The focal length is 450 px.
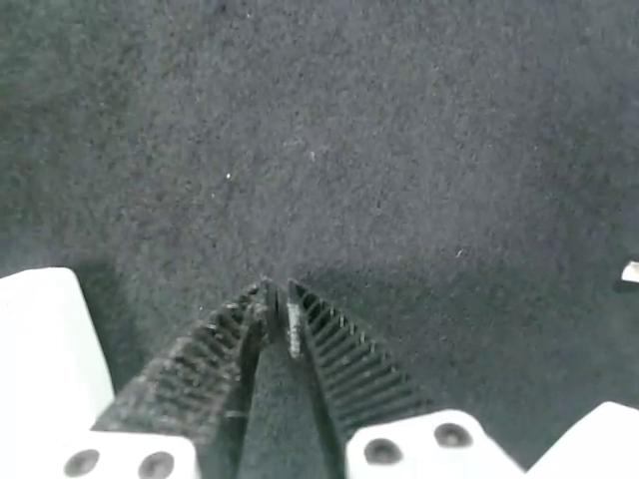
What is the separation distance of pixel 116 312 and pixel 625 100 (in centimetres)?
17.6

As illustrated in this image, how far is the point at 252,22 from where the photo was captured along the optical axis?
0.140 m

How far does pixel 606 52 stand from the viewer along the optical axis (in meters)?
0.150

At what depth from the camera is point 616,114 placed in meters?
0.150

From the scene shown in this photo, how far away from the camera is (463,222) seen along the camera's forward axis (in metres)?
0.145

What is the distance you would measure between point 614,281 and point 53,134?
181 millimetres

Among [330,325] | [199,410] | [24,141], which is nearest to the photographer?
[199,410]

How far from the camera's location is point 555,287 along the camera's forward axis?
0.147m

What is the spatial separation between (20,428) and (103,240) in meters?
0.053

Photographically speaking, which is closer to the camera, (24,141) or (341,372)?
(341,372)

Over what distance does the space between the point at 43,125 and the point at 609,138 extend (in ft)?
0.582

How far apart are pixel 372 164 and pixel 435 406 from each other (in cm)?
7.8

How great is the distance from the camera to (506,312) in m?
0.145

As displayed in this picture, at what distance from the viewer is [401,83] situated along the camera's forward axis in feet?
0.471

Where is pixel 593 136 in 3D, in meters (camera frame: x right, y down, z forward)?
(0.092, -0.032, 0.149)

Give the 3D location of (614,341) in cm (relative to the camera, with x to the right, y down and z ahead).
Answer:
(9.8, 3.6, 14.8)

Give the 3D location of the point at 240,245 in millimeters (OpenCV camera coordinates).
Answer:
(-22, 4, 138)

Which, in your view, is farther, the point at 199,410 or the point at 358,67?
the point at 358,67

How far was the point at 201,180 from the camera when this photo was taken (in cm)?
13.7

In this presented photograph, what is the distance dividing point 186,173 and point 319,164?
40 millimetres

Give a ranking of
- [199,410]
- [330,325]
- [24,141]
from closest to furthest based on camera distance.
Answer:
[199,410], [330,325], [24,141]

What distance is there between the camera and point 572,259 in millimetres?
148

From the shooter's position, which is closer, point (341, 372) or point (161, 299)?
point (341, 372)
